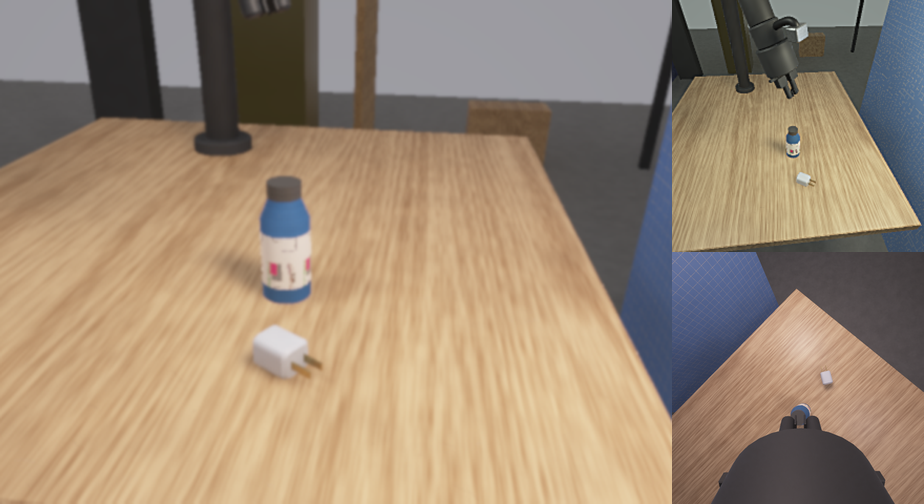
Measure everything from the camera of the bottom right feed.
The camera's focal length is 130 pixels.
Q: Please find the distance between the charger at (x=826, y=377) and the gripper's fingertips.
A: 22.8 cm
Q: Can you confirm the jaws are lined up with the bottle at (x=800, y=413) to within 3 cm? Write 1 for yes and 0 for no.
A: 0
